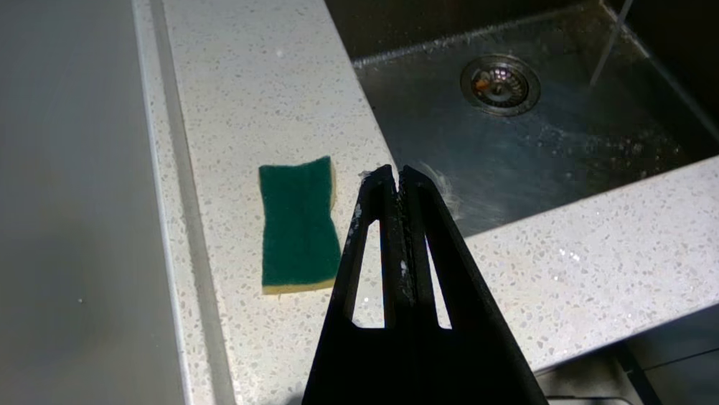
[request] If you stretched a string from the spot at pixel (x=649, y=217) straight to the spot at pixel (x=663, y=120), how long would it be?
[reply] About 415 millimetres.
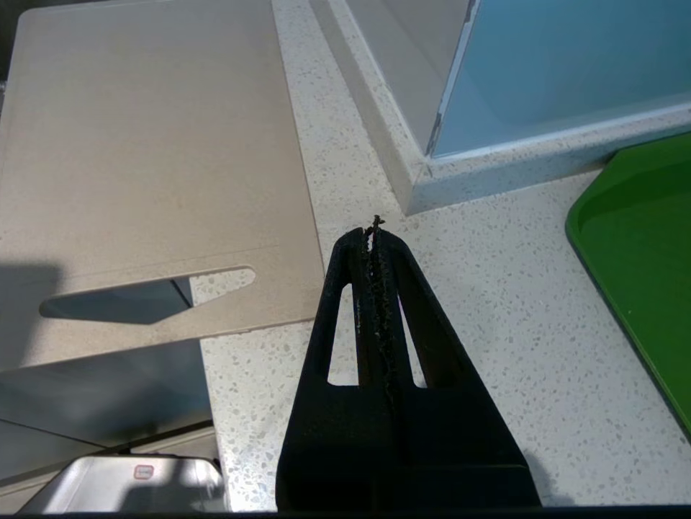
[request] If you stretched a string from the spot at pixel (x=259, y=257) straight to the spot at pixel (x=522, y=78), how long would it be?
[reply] About 213 millimetres.
